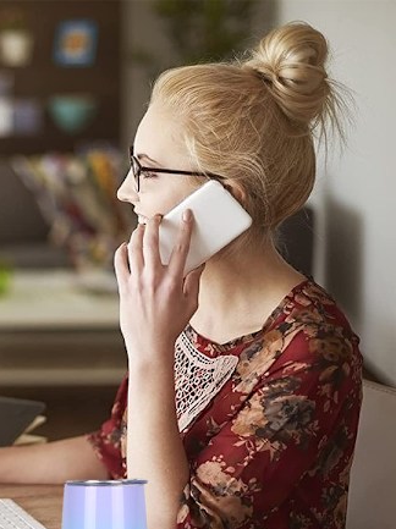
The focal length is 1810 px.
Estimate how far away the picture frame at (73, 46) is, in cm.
864.9
